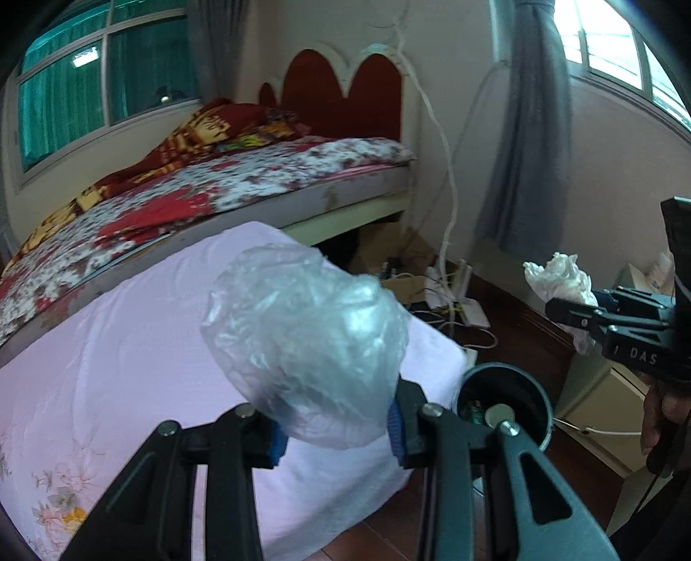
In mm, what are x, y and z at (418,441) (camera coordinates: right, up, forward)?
(23, -43, 66)

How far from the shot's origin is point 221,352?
0.248 feet

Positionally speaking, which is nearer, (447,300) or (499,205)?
(499,205)

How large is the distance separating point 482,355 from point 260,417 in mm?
896

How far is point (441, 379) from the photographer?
10.23 inches

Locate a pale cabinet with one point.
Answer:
[605, 409]

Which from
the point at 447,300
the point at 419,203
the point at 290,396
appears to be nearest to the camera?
the point at 290,396

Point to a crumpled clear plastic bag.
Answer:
(306,340)

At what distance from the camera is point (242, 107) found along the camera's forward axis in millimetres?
1160

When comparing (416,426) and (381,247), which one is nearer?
(416,426)

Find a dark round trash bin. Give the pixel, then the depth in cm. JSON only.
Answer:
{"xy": [505, 406], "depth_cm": 48.6}

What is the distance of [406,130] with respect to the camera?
0.893 m

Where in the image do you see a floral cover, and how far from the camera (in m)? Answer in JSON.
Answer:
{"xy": [215, 190], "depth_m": 0.584}

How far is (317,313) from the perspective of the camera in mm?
77

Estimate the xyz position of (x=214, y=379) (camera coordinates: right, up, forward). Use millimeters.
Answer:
(-142, -98, 267)

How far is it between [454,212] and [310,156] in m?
0.603

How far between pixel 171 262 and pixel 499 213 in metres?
0.903

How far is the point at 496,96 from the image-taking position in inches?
23.26

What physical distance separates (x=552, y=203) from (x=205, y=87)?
2129 mm

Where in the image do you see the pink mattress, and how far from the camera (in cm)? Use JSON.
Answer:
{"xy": [129, 367], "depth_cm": 27.2}

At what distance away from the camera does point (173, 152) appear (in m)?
1.117

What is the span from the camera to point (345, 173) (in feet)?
2.622
